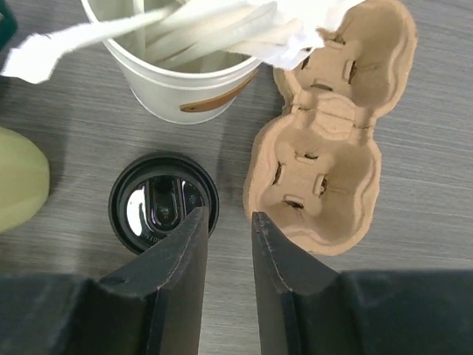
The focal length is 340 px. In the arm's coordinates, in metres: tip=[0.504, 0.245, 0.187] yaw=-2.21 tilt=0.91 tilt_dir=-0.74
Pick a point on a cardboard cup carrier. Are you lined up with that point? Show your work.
Cardboard cup carrier: at (314, 176)
Where the gripper would land, going straight down: (208, 204)
Error right in the picture ~ 0.096 m
Error up in the picture ~ 0.025 m
Picture right, in the arm's axes = (cos(yaw), sin(yaw)) = (cos(-2.21), sin(-2.21)) = (-0.597, -0.803)
Picture up, in the arm's axes = (-sin(yaw), cos(yaw)) = (0.803, -0.597)
Move = error right * picture right + error up * picture up = 0.096 * (-0.597, -0.803) + 0.025 * (0.803, -0.597) = (-0.037, -0.092) m
Target = tip + move = (0.504, 0.245) + (-0.037, -0.092) = (0.467, 0.153) m
Length of the move = sqrt((-0.037)**2 + (-0.092)**2) = 0.099 m
Lined up (within 0.02 m)? 0.099 >= 0.02, so no
